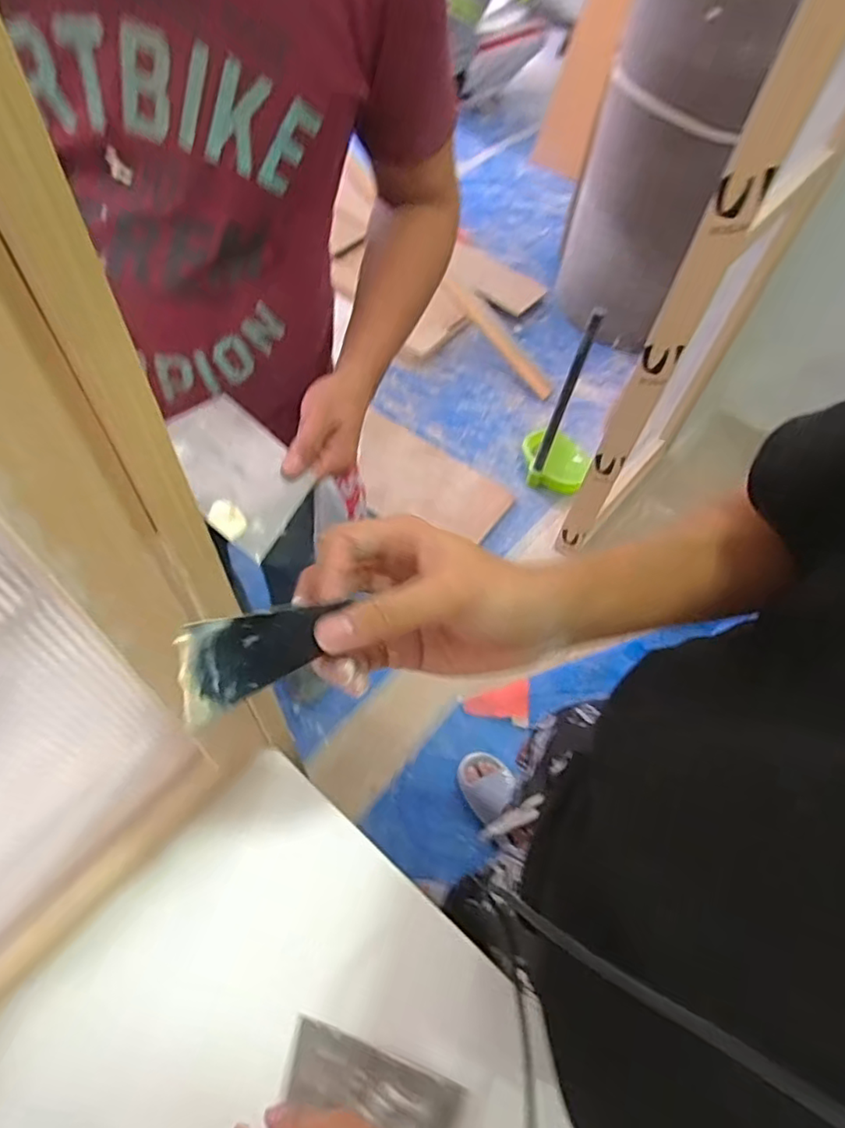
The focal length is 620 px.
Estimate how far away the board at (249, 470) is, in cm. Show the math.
Edge pixels: (168, 420), (286, 526)
Real span ≈ 13.8 cm
Span in the image = √((286 − 168)² + (526 − 420)²) = 159 px
Distance from the camera = focal length × real span ÷ span in the image = 620 × 13.8 ÷ 159 = 53.8 cm
